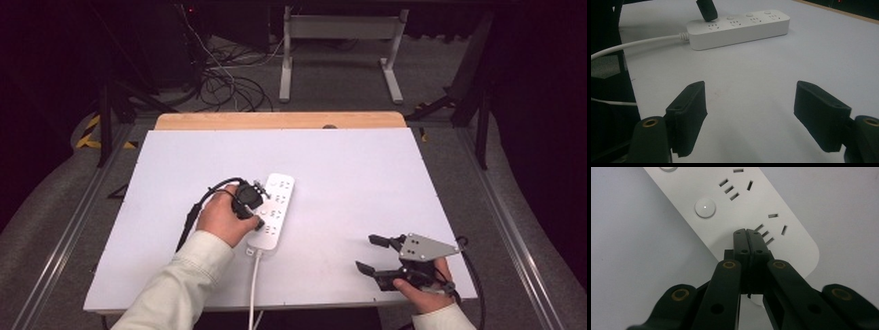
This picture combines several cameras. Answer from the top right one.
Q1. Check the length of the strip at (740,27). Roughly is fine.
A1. Around 19 centimeters.

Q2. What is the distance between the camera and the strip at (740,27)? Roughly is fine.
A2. Around 26 centimeters.

